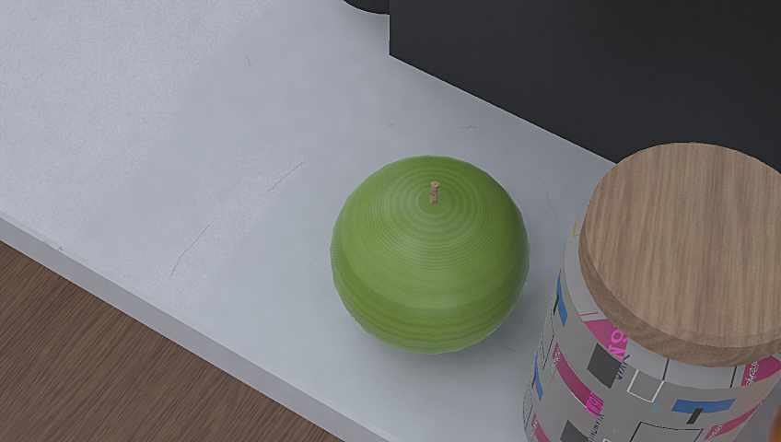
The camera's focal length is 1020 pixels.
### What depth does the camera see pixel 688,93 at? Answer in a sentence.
The camera is separated from pixel 688,93 by 15.1 in.

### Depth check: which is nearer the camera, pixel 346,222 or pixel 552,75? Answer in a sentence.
Comparing how far pixel 346,222 and pixel 552,75 are from the camera, the nearer is pixel 346,222.

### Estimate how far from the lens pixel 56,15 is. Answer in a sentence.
Relative to the camera, pixel 56,15 sits at a depth of 19.0 in.

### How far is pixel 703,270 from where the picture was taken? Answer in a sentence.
Relative to the camera, pixel 703,270 sits at a depth of 10.2 in.

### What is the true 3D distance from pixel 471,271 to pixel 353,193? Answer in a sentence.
Going straight from pixel 471,271 to pixel 353,193 covers 2.1 in.

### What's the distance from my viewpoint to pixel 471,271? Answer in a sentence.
Pixel 471,271 lies at roughly 13.3 in from the camera.

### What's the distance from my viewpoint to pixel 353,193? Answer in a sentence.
From the look of it, pixel 353,193 is 14.3 in from the camera.

